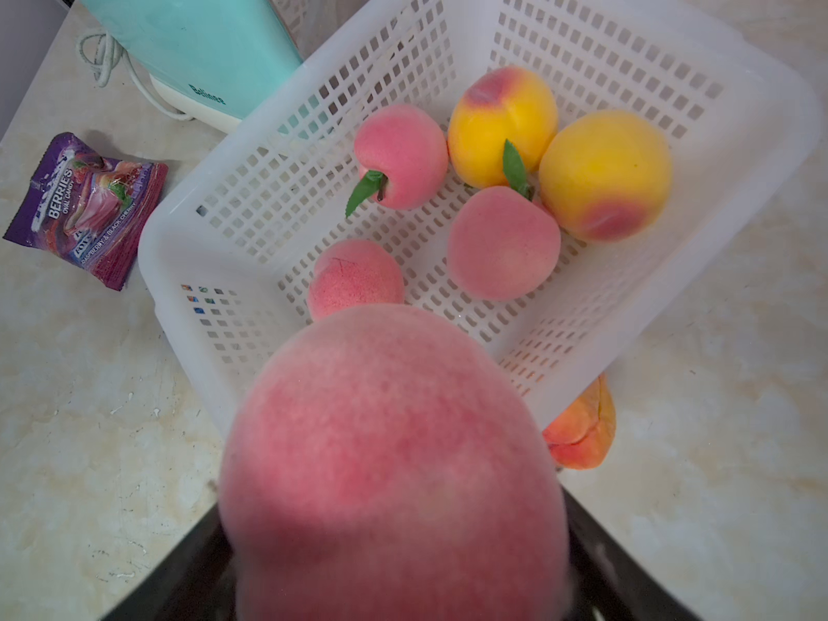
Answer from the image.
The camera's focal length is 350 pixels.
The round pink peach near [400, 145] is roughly 2.2 inches across.
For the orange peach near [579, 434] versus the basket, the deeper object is the basket.
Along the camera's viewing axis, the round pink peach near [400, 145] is 10.1 inches out.
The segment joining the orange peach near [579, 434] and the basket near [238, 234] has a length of 11.2 inches.
